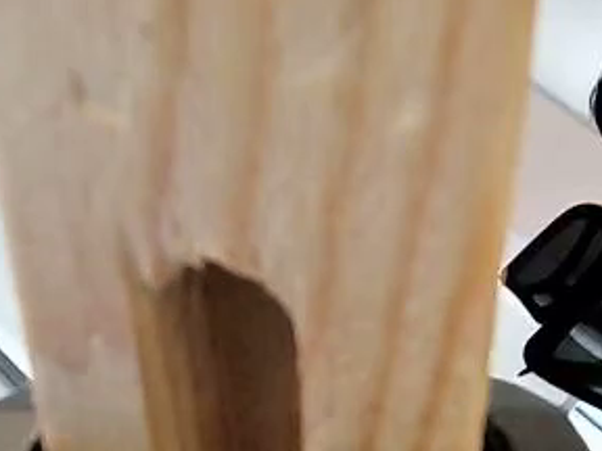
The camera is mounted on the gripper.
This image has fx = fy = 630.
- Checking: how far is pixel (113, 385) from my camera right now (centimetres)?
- approximately 5.6 cm
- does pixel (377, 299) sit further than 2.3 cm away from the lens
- yes
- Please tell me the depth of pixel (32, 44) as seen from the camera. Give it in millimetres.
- approximately 53 mm
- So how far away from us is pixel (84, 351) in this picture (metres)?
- approximately 0.057 m
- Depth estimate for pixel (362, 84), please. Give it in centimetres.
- approximately 5.0 cm
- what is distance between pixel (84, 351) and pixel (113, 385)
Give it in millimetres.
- approximately 4 mm
